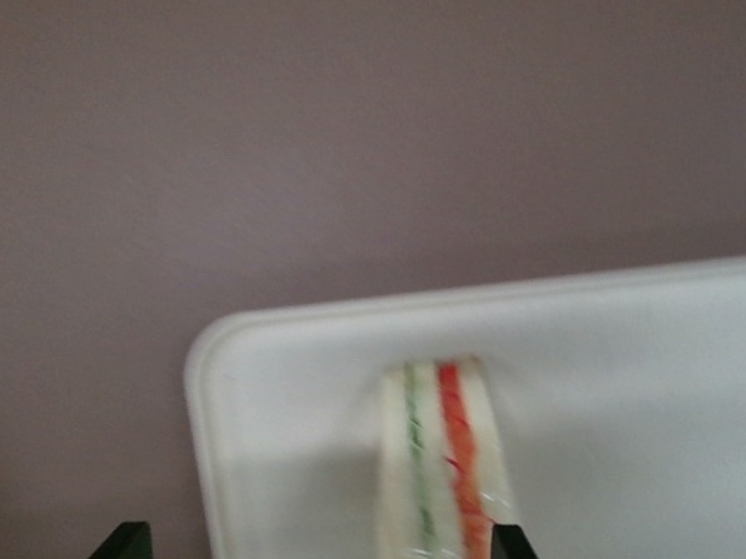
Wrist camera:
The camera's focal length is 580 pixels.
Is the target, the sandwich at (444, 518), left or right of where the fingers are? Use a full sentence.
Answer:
Measured against the claw, the sandwich at (444, 518) lies right.
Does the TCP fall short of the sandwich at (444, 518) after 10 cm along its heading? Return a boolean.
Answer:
false
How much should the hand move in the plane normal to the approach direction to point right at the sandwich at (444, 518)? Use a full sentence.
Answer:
Aligning the claw with the sandwich at (444, 518) in the gripper's frame takes 4.3 cm right and 2.9 cm down.
